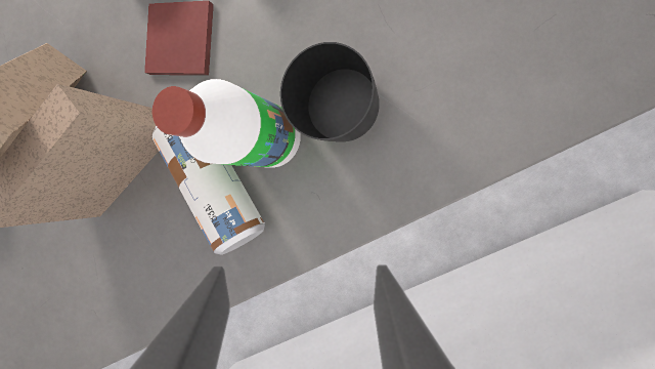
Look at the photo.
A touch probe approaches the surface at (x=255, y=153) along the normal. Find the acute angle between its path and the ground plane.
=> 0°
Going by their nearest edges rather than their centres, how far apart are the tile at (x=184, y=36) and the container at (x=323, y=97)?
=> 115mm
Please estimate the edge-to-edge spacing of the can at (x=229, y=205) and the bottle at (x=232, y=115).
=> 12mm
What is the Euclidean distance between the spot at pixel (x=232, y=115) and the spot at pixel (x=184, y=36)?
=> 189mm
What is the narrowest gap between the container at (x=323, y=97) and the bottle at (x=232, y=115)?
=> 9mm
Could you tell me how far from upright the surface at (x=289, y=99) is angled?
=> 3°
